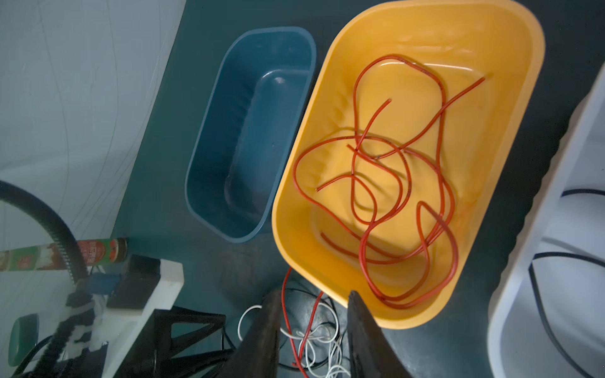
The camera sees the blue bin at x=210, y=157 at a depth of 12.6 inches.
The extra depth of point x=117, y=87 over the yellow bin at x=510, y=137 is 14.2 inches.
The camera is separated from point x=252, y=161 by 13.1 inches.
The nearer to the camera, of point x=408, y=184 and point x=280, y=268, is point x=408, y=184.
